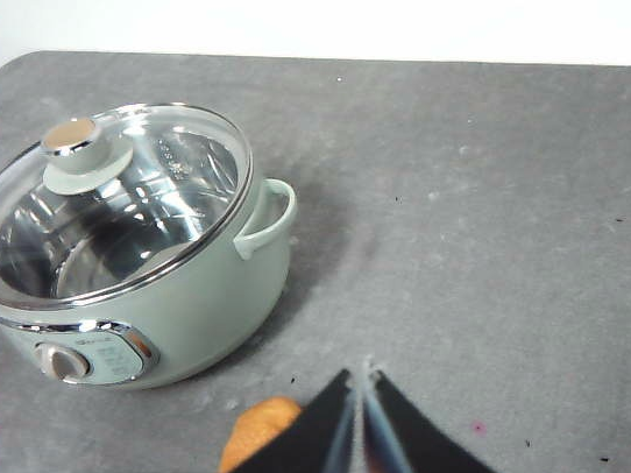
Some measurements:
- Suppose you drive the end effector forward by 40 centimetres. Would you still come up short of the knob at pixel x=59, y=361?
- no
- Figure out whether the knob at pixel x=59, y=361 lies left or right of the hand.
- Pretty sure it's left.
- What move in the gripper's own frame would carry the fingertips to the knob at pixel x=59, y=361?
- It's 22.2 centimetres to the left, 12.4 centimetres down and 22.2 centimetres forward.
